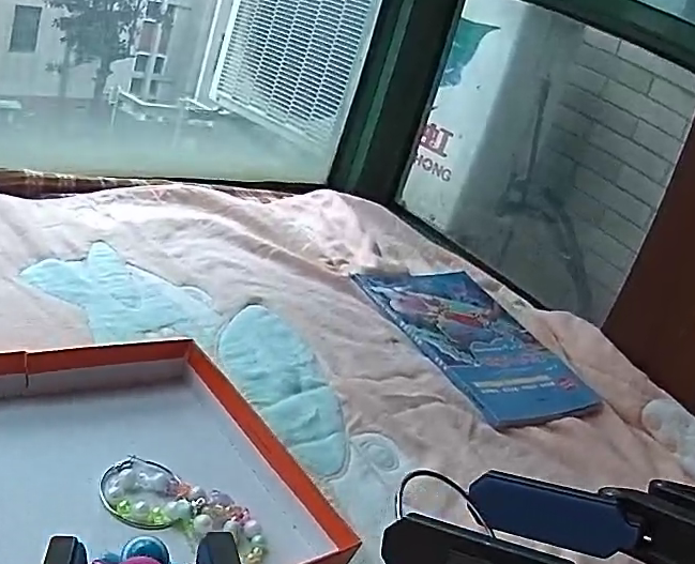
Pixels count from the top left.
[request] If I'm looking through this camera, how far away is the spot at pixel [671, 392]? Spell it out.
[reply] sixty-one centimetres
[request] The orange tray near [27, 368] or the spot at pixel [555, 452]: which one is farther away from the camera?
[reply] the spot at pixel [555, 452]
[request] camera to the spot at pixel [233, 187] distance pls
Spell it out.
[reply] eighty-five centimetres
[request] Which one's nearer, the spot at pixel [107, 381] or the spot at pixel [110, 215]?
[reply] the spot at pixel [107, 381]
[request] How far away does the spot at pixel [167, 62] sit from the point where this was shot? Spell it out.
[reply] seventy-two centimetres
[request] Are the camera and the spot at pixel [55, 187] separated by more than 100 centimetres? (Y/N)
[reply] N
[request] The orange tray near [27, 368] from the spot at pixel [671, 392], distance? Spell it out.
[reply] fifty-nine centimetres
